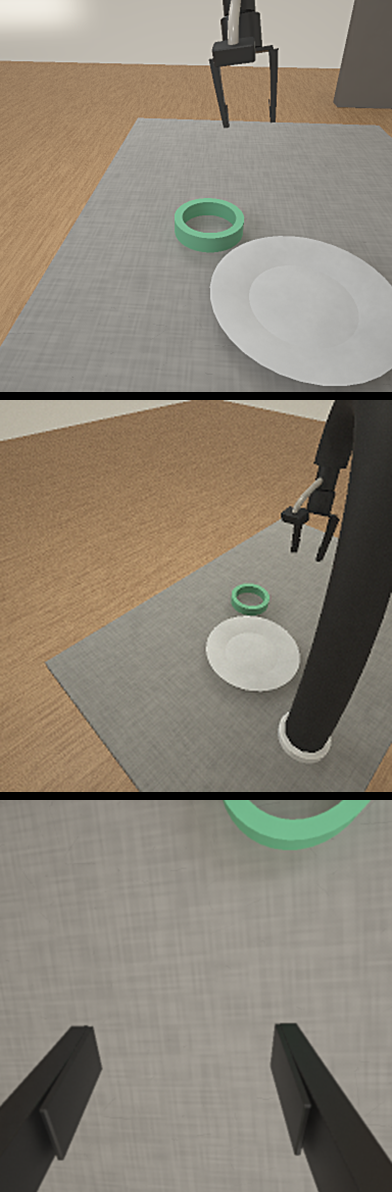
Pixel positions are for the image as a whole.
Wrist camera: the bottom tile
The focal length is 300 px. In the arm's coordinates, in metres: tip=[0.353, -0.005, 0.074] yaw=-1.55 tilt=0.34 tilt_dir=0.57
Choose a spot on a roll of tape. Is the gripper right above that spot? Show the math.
Roll of tape: at (302, 829)
Going straight down, the gripper lands at: (222, 987)
Gap right in the image: about 0.050 m
Gap up in the image: about 0.099 m
Image right, in the arm's axes = (cos(yaw), sin(yaw)) = (cos(-1.55), sin(-1.55)) = (0.021, -1.000)
Image up, in the arm's axes = (-sin(yaw), cos(yaw)) = (1.000, 0.021)
Move = gap right * image right + gap up * image up = 0.050 * (0.021, -1.000) + 0.099 * (1.000, 0.021) = (0.100, -0.048) m
New position = tip + move = (0.353, -0.005) + (0.100, -0.048) = (0.453, -0.053) m
Length of the move = sqrt(0.100^2 + (-0.048)^2) = 0.111 m
Lined up (within 0.02 m)? 0.111 >= 0.02, so no
